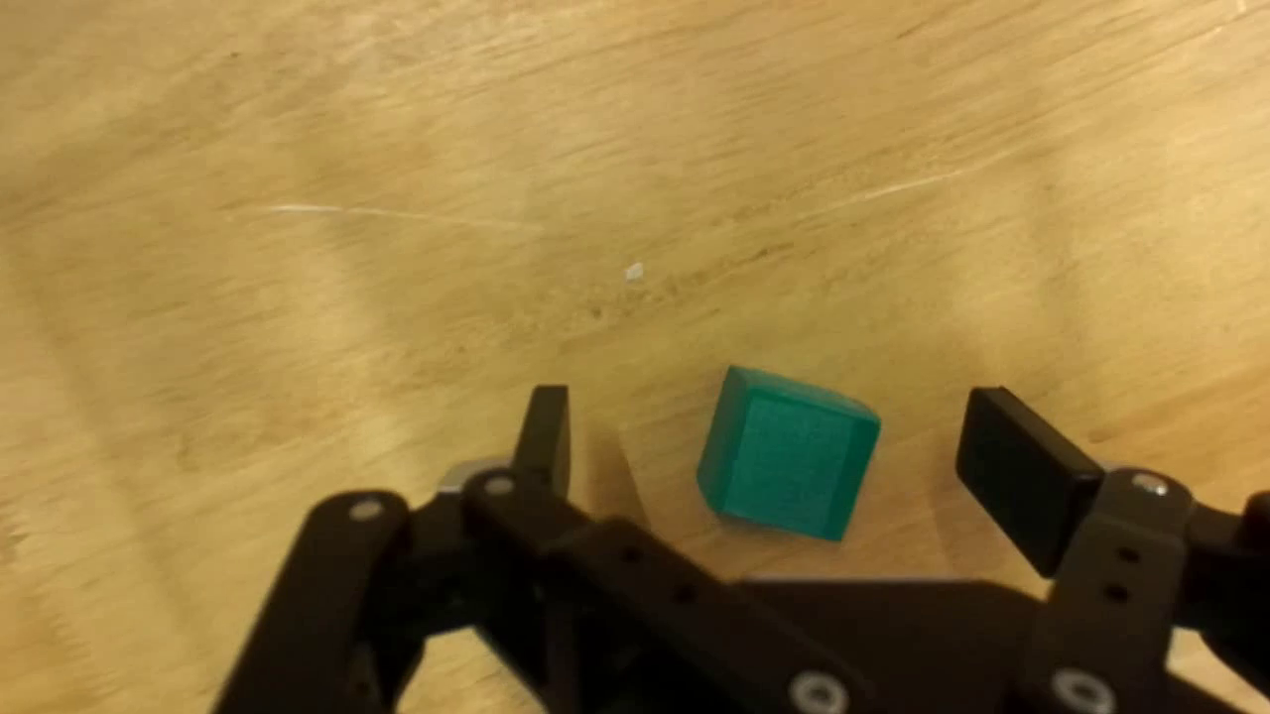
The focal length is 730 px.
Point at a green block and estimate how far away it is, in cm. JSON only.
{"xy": [791, 442], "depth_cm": 17.4}
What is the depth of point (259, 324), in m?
0.185
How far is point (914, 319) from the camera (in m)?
0.196
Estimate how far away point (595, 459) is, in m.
0.195
